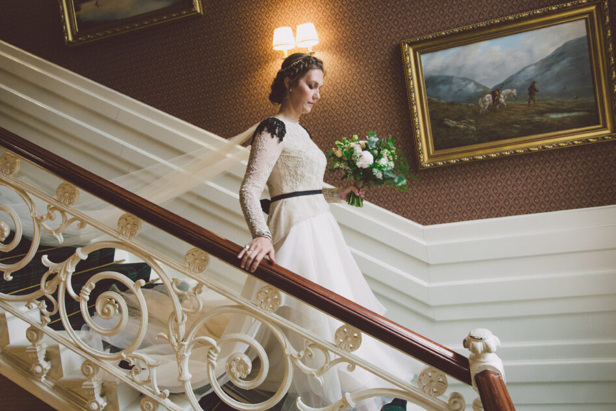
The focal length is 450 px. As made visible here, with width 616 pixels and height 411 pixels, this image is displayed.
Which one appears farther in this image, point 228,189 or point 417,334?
point 228,189

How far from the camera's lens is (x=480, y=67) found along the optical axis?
313 centimetres

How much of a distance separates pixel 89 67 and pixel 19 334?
2.67 meters

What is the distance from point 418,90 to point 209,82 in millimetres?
1692

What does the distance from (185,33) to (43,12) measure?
146 centimetres

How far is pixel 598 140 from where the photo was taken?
295 cm

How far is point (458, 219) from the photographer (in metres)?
3.26

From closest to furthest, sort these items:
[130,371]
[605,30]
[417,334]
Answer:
[417,334]
[130,371]
[605,30]

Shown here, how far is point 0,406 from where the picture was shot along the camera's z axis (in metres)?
2.79

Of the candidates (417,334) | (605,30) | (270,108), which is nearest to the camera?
(417,334)

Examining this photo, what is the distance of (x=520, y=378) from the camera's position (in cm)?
310

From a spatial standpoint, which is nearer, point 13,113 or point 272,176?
point 272,176

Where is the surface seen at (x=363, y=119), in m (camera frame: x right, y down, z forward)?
(0.42, -0.65, 3.38)

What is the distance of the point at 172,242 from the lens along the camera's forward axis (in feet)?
11.8

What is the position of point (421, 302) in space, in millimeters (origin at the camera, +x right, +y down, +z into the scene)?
(827, 704, 3262)

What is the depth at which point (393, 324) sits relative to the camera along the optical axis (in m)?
1.51

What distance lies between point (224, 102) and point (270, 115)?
42cm

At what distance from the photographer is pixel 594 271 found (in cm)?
301

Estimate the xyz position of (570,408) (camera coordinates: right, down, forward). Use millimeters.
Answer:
(1782, 1381, 3065)

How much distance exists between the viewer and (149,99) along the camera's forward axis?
12.6ft

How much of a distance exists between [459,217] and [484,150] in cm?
51

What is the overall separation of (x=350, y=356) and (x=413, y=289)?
5.80 feet

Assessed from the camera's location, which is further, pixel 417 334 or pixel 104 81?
pixel 104 81
